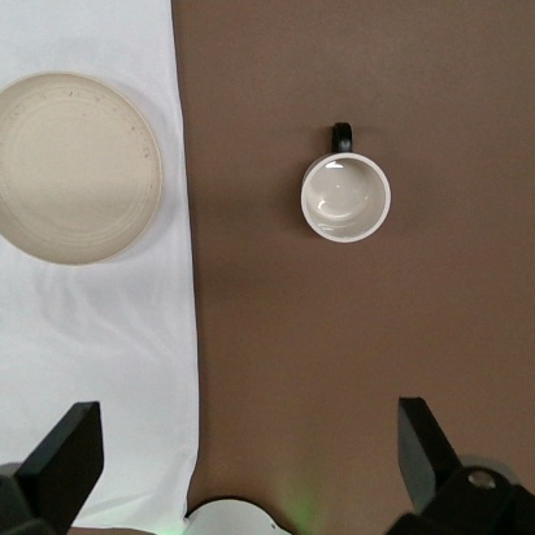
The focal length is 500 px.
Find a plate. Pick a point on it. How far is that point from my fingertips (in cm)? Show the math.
Where the fingertips would meet: at (250, 408), depth ≈ 16.4 cm
Plate: at (65, 165), depth ≈ 60.5 cm
Ahead = object depth − fingertip depth = 60.5 − 16.4 = 44.1 cm
Right of the fingertips ≈ -25.3 cm
Down from the fingertips ≈ -13.2 cm
Straight-line distance = √(ahead² + right² + down²) = √(44.1² + (-25.3)² + (-13.2)²) = 52.5 cm
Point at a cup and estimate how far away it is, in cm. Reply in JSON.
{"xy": [346, 190], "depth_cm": 61.3}
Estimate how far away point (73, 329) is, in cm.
65.2
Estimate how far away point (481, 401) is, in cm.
67.9
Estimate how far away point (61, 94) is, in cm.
58.6
